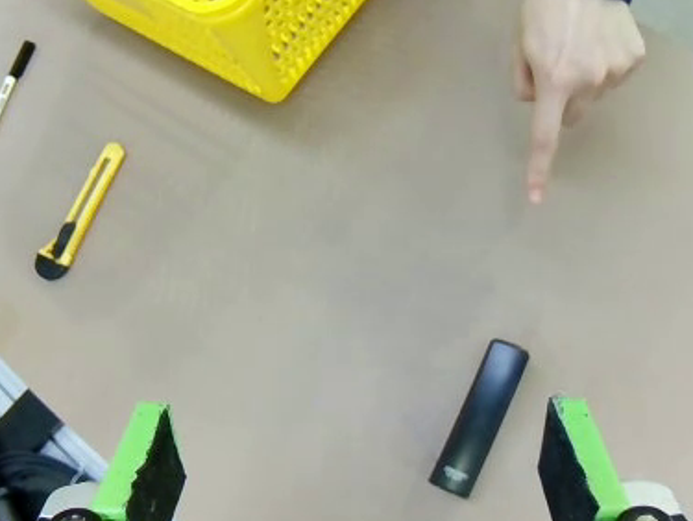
1. What is the depth value of the stapler located at (481, 416)? [metres] Return JSON.
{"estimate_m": 0.449}
2. Order the surface at (34, 85) and the surface at (638, 464) by distance to the camera: which is closest? Return JSON.
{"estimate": "surface at (638, 464)"}
3. From this vantage point, how far off is the surface at (601, 351)? [metres] Return JSON.
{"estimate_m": 0.494}
4. Can you measure the surface at (601, 351) to the stapler located at (481, 416)? [metres] Return JSON.
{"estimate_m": 0.119}
5. What distance separates the surface at (37, 226) from the surface at (363, 115)? [metres] Return JSON.
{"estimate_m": 0.333}
6. Estimate the camera's range to the surface at (363, 115). [metres] Return JSON.
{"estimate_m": 0.590}
7. Is the surface at (159, 398) in excess of 0.2 m from the lens? Return JSON.
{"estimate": true}
